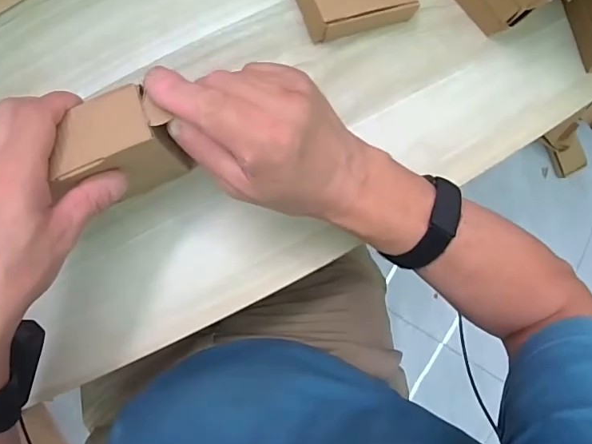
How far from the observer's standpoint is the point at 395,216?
0.32m

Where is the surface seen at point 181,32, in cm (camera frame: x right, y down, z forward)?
(-10.6, -18.1, 43.4)

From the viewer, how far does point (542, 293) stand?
12.40 inches

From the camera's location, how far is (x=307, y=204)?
11.79 inches

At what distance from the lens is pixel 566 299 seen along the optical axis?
315 millimetres

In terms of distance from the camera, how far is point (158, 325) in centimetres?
40.1

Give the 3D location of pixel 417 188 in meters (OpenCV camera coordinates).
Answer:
(0.082, -0.022, 0.322)

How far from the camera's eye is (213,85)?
268 millimetres

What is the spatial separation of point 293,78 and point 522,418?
0.26m

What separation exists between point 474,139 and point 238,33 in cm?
24.8

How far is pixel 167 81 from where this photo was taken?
0.875 feet

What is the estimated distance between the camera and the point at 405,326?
1301mm

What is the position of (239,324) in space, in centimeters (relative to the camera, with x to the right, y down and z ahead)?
(-6.1, 11.4, 53.2)

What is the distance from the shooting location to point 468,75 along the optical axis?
461 mm

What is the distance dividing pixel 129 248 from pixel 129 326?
68mm
